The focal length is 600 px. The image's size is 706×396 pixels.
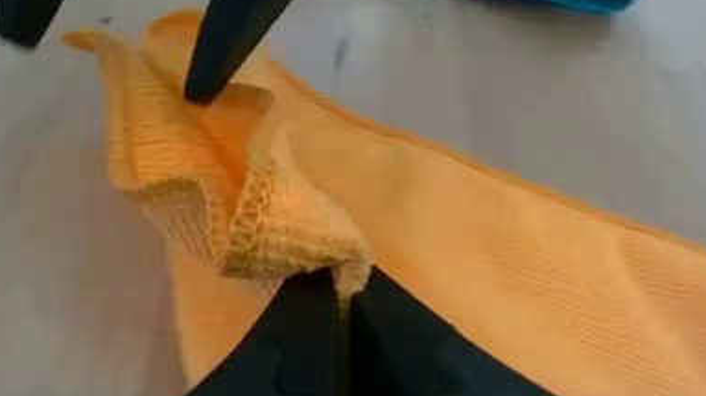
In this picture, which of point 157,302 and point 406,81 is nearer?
point 157,302

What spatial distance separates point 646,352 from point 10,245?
179 mm

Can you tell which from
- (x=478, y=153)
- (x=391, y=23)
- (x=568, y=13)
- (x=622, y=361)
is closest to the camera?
(x=622, y=361)

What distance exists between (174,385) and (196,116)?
73 mm

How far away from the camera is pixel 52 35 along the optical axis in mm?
203

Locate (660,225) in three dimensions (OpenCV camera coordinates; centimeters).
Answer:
(10.6, 0.9, 21.9)

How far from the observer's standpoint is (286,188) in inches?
4.58

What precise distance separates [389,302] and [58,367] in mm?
95

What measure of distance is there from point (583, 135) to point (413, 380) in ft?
0.650

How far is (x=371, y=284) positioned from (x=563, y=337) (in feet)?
0.345

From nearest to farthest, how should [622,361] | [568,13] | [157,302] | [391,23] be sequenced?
[157,302], [622,361], [391,23], [568,13]

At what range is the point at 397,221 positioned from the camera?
186mm

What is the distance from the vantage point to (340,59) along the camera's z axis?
233 mm

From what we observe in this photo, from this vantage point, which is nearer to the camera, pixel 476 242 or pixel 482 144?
pixel 476 242

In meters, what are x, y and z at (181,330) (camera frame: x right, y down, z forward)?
(-0.043, 0.033, 0.148)

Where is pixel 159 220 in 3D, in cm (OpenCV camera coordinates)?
(-5.3, 0.6, 16.0)

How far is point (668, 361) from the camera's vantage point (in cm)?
18.0

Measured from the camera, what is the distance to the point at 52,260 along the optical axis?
152 millimetres

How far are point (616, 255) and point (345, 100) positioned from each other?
0.338 ft

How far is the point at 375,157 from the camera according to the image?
0.200m

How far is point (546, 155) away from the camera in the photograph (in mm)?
227

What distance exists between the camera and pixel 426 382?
6.4 cm

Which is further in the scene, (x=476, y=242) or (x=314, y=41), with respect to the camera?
(x=314, y=41)
